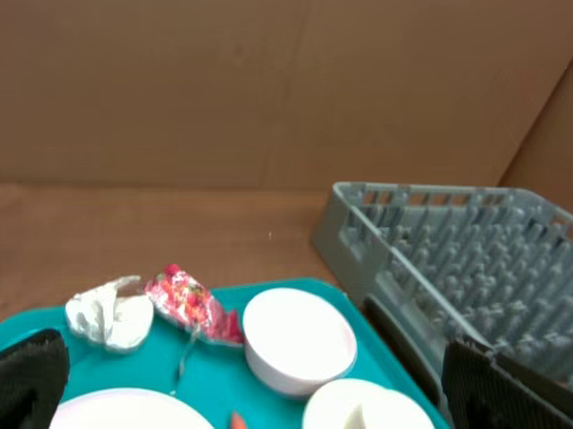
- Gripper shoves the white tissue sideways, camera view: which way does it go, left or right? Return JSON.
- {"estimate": "left"}
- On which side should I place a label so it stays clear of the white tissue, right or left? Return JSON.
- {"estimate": "right"}
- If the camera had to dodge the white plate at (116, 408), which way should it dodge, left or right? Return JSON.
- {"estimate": "right"}
